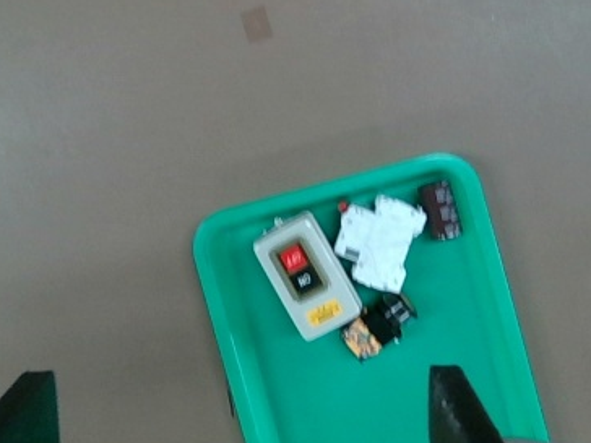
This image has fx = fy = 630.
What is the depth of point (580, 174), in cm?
56.8
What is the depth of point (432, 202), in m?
0.556
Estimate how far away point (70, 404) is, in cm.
61.0
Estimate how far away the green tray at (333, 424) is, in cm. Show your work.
Actual size ≈ 26.4 cm
Opposite edges: (230, 392), (515, 315)
Size in the image = √((515 − 230)² + (392 − 315)²) = 295 px
Depth = focal length × actual size / size in the image = 630 × 26.4 / 295 = 56.4 cm
